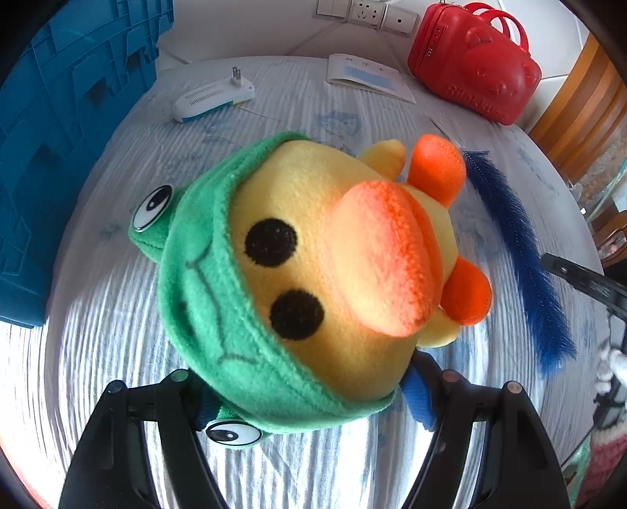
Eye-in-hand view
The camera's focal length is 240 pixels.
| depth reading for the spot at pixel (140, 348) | 15.1 centimeters. |
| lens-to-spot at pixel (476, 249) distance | 22.5 centimeters. |
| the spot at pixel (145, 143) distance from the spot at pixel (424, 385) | 37.5 centimeters. |
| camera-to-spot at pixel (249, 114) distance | 26.9 centimeters. |
